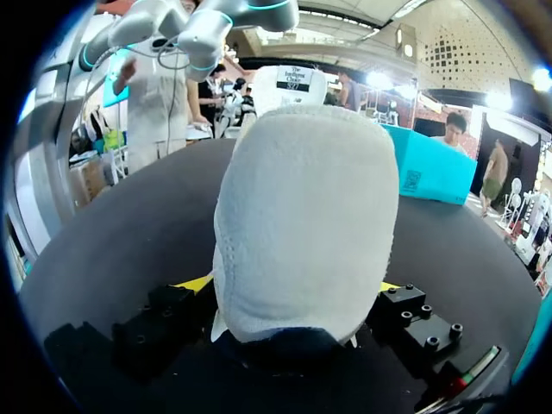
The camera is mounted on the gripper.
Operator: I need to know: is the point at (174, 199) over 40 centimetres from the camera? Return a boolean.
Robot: false
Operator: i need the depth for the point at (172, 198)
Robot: 24.8 centimetres
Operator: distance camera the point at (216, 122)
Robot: 277.6 centimetres
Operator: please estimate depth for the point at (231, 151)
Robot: 54.9 centimetres
